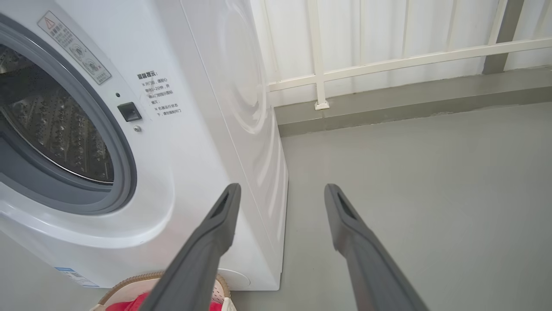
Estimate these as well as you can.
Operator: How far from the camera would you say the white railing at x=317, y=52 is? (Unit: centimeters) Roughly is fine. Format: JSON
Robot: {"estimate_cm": 96}
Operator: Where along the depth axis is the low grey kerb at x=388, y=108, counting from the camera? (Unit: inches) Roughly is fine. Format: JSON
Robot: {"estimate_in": 38}
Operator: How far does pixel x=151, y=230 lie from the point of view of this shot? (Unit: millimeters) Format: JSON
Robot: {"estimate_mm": 386}
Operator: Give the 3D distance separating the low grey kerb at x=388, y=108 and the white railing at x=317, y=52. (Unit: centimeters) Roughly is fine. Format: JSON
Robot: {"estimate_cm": 42}
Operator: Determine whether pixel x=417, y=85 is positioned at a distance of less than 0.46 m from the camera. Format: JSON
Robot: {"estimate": false}
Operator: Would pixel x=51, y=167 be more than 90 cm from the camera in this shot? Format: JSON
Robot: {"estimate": false}
